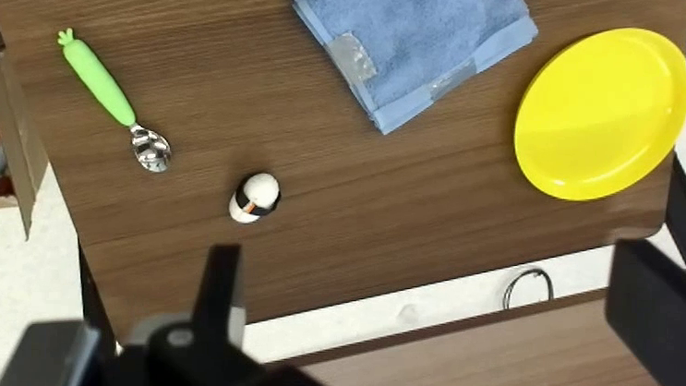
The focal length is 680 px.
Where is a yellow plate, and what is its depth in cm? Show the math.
Position in the image: (603, 114)
Endpoints: (527, 179), (679, 48)
Size in pixels = √((679 − 527)² + (179 − 48)²) = 201 px
True size ≈ 18.5 cm
Depth = focal length × true size ÷ size in pixels = 680 × 18.5 ÷ 201 = 62.6 cm
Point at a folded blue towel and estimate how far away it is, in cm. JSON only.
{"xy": [418, 4], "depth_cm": 56.7}
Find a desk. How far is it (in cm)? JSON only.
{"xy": [220, 58], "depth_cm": 59.7}
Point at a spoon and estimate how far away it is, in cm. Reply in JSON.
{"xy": [99, 81], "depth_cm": 56.1}
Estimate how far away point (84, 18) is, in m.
0.56
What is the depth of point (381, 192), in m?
0.69
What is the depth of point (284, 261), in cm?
71.8
